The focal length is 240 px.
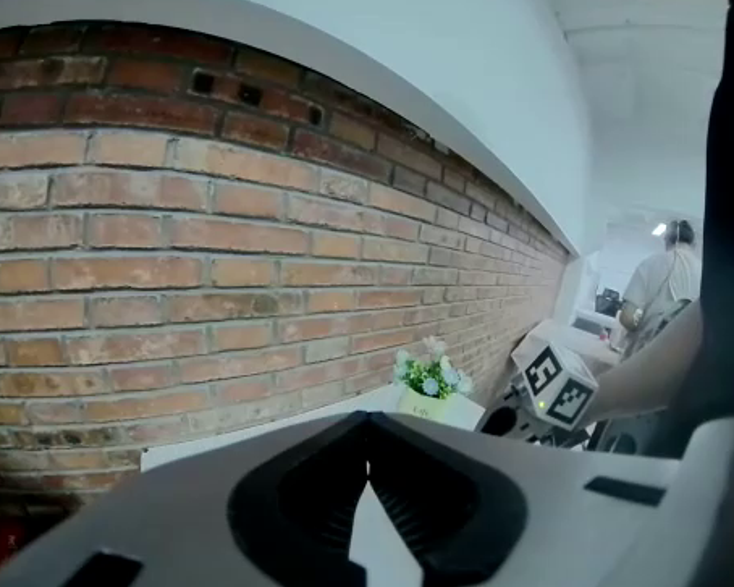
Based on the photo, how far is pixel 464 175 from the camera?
69.7 cm

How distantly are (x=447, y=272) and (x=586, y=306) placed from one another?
324.1 centimetres

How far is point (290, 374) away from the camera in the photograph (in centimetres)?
48.9

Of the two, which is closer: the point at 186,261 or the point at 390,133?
the point at 186,261

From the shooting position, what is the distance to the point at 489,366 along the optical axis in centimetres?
132.1

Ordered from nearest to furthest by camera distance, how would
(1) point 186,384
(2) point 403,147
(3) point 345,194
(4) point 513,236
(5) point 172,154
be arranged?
(5) point 172,154 → (1) point 186,384 → (3) point 345,194 → (2) point 403,147 → (4) point 513,236

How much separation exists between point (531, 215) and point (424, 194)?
95.2 cm

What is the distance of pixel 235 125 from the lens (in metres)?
0.305

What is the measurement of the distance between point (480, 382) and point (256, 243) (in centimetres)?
140.2

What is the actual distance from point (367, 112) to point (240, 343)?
52.5 centimetres

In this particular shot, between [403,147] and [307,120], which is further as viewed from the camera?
[403,147]

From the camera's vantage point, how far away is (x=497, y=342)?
4.226 ft

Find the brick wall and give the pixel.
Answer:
[80, 254]

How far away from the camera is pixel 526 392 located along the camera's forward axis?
0.927ft

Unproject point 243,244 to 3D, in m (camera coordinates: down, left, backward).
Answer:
(-0.080, 0.203, -0.370)

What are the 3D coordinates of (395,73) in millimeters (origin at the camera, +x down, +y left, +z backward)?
(-337, -46, -297)

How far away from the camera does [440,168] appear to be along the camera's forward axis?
0.620 m

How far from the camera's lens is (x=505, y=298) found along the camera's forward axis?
118.7cm
